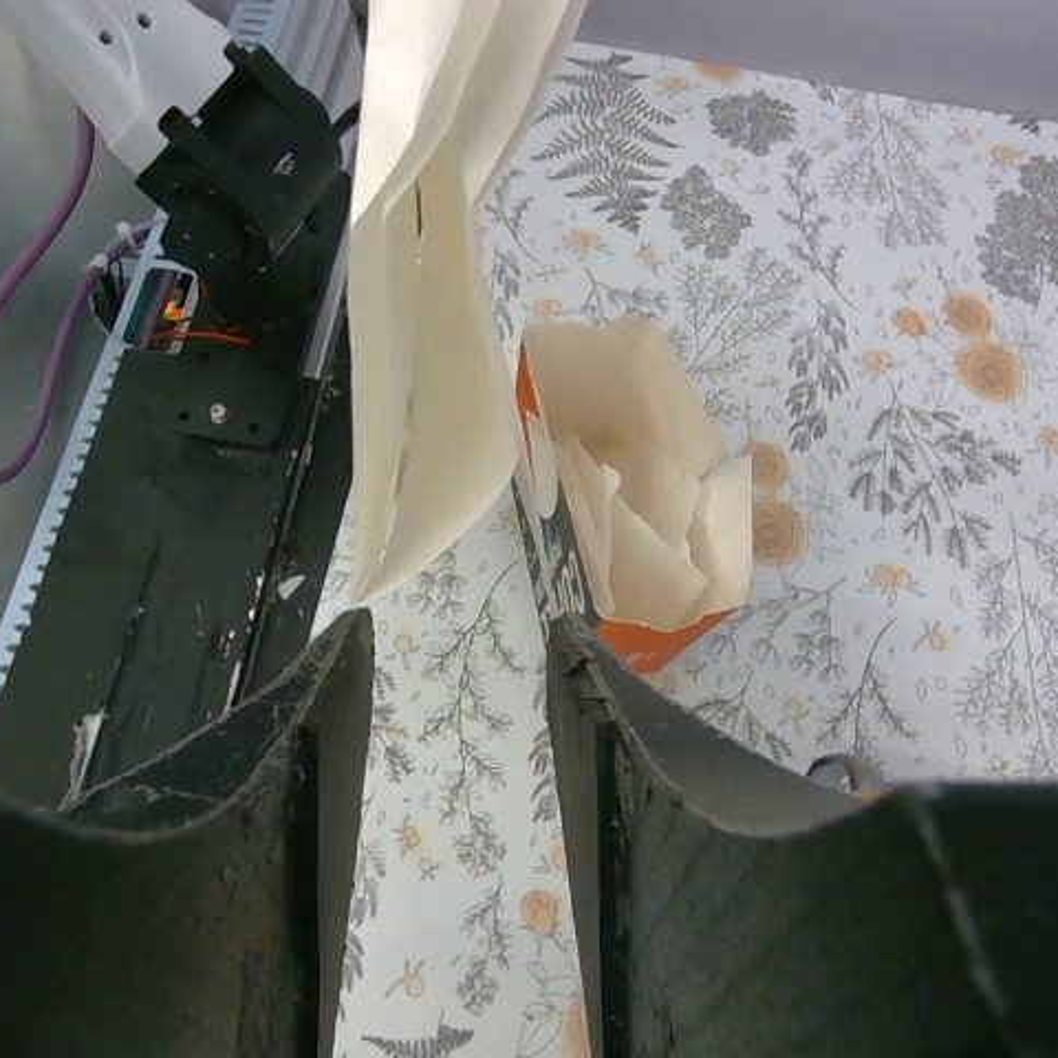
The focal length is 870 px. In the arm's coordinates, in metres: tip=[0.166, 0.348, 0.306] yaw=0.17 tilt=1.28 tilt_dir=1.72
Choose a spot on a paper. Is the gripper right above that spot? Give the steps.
Paper: at (457, 71)
Spot straight below the gripper: (431, 801)
Offset right in the picture ≈ -0.003 m
Offset up in the picture ≈ 0.039 m
Picture right, in the arm's axes = (cos(yaw), sin(yaw)) = (cos(0.17), sin(0.17)) = (0.986, 0.169)
Picture up, in the arm's axes = (-sin(yaw), cos(yaw)) = (-0.169, 0.986)
Move = offset right * picture right + offset up * picture up = -0.003 * (0.986, 0.169) + 0.039 * (-0.169, 0.986) = (-0.010, 0.038) m
Goal = tip + move = (0.166, 0.348) + (-0.010, 0.038) = (0.156, 0.386) m
Distance to move = sqrt((-0.010)^2 + 0.038^2) = 0.039 m
Lined up (within 0.02 m)? 0.039 >= 0.02, so no
